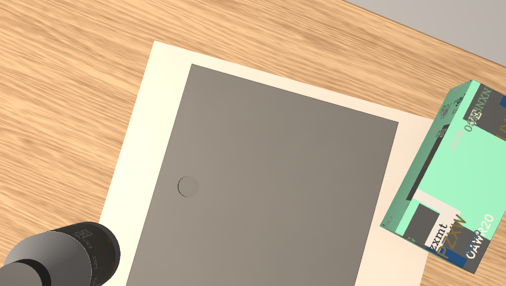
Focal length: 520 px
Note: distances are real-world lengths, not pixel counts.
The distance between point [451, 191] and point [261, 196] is 14 cm.
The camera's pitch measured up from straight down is 4 degrees.
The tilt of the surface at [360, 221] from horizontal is 0 degrees.
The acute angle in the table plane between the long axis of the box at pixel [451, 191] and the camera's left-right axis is 62 degrees.
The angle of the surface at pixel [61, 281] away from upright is 29 degrees.
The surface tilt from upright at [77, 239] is 0 degrees.
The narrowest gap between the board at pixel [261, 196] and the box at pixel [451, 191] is 1 cm.
